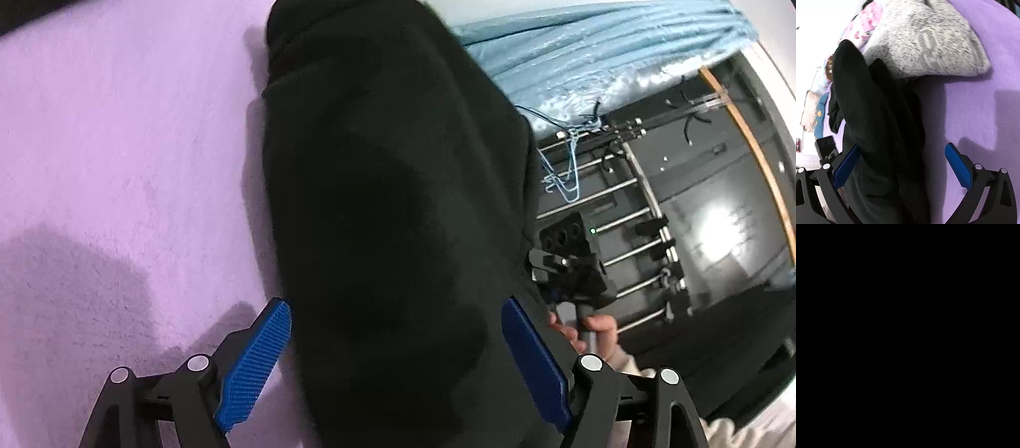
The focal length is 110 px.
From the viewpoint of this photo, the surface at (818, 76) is 1143 millimetres away.
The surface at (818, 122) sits 1014 millimetres from the camera.
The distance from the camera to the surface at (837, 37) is 707 millimetres.
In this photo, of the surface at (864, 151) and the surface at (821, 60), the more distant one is the surface at (821, 60).
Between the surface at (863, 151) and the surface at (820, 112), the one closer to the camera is the surface at (863, 151).
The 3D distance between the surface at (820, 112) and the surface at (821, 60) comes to 864 millimetres.
